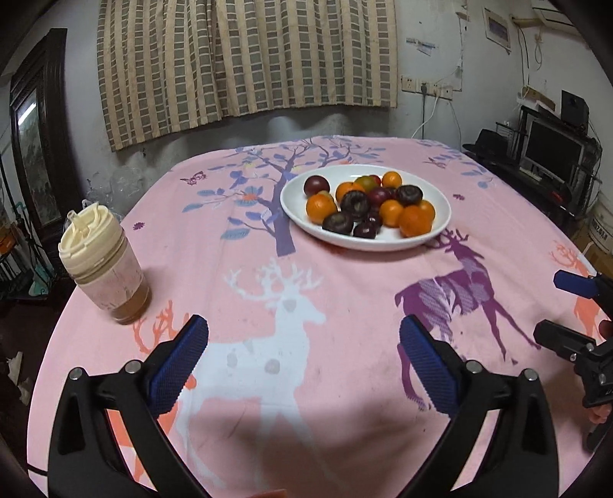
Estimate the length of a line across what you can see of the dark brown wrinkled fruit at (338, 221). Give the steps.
Real span ≈ 3.6 cm
Endpoints: (324, 218), (353, 226)
Span in the image = sqrt((353 - 324)^2 + (226 - 218)^2) = 30 px
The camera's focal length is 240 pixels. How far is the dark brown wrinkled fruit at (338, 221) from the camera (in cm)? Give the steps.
Distance from the camera = focal length * real span / span in the image = 240 * 3.6 / 30 = 28.8 cm
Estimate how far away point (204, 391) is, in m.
0.157
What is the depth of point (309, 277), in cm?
25.0
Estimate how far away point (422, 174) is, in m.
0.459
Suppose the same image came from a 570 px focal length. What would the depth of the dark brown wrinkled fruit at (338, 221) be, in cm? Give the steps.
Distance from the camera = focal length * real span / span in the image = 570 * 3.6 / 30 = 68.4 cm
